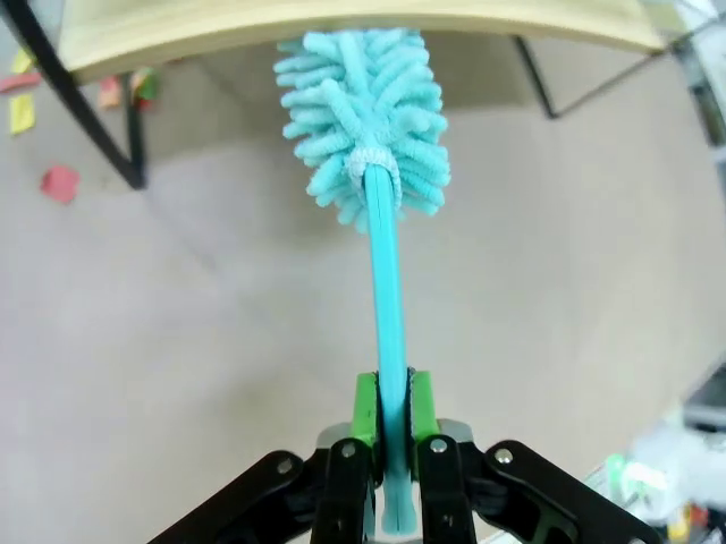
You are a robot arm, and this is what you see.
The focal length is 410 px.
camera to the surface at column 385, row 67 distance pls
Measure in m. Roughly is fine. 0.15
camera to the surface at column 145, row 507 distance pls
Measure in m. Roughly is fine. 0.26
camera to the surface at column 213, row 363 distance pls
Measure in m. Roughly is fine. 0.28
